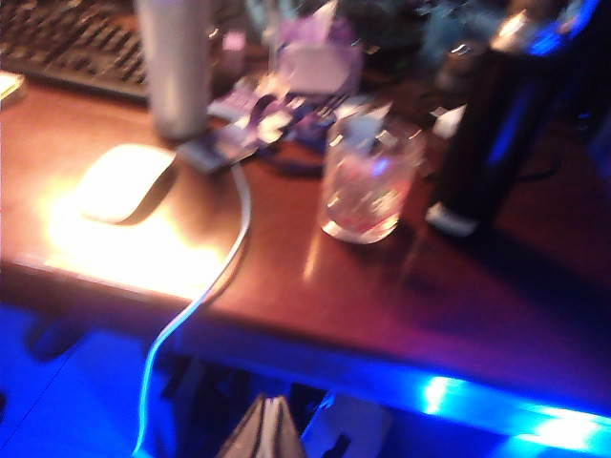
Query: Range to the surface at (526, 313), in cm?
Result: 35.8 centimeters
Query: Can you tell me whether the surface at (73, 129) or the surface at (571, 281) is closer to the camera?
Result: the surface at (571, 281)
Query: Give me the range from the camera to the surface at (342, 365). Use cm.
Result: 32.2 centimeters
Query: Kindly provide the distance between the surface at (199, 204) and the surface at (129, 256). Use cm.
Result: 8.4 centimeters
